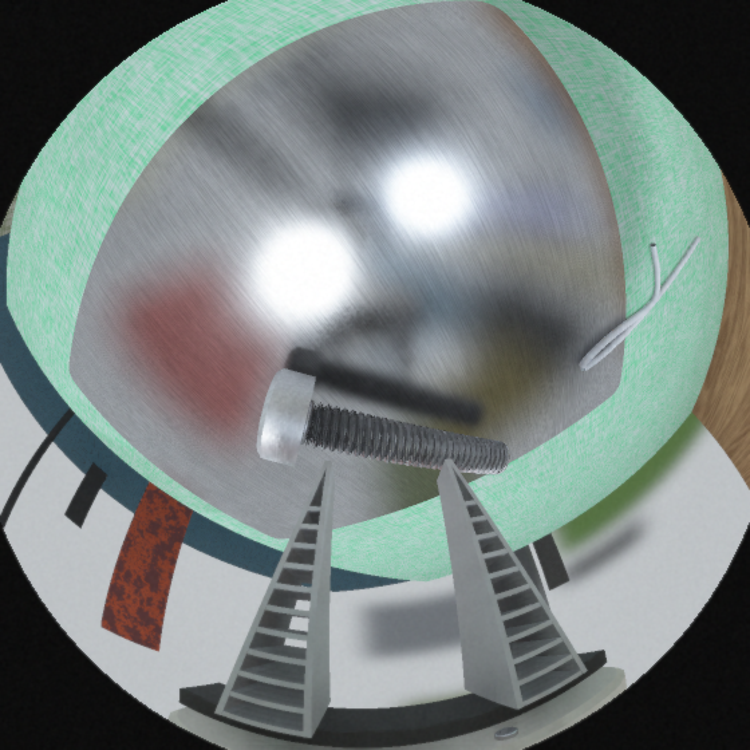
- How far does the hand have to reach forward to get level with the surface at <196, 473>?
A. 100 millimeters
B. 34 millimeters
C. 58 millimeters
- B. 34 millimeters
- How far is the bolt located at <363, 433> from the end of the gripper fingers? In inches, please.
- 0.7 inches
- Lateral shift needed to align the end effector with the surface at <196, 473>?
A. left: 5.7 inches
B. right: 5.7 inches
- A. left: 5.7 inches
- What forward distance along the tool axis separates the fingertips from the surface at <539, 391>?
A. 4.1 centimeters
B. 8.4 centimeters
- A. 4.1 centimeters
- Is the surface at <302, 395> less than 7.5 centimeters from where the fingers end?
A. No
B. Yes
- B. Yes
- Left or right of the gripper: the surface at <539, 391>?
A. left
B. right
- B. right
